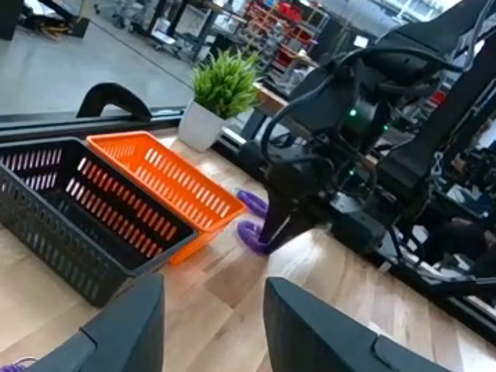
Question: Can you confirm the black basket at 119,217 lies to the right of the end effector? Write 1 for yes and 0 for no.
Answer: 0

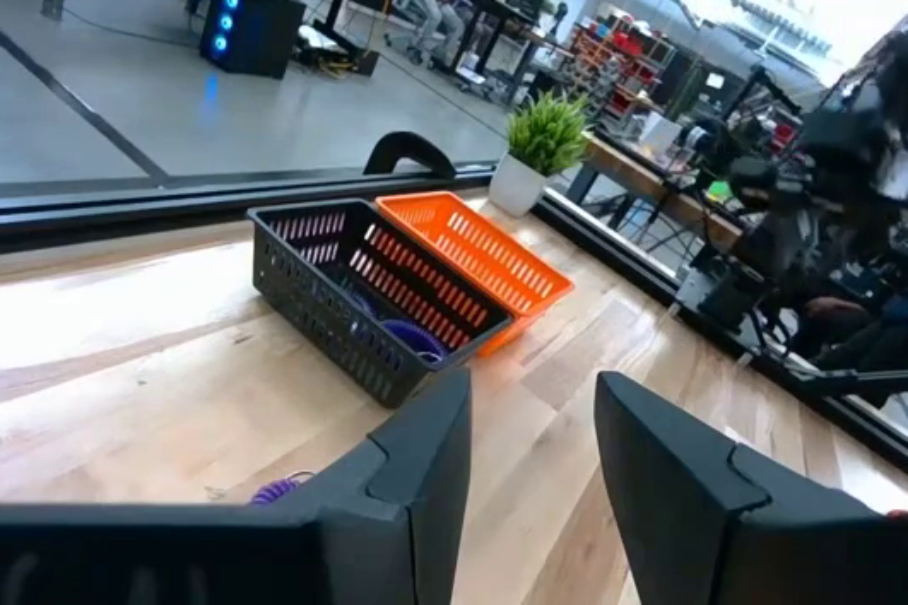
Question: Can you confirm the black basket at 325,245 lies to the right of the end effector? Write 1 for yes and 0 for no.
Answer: 0

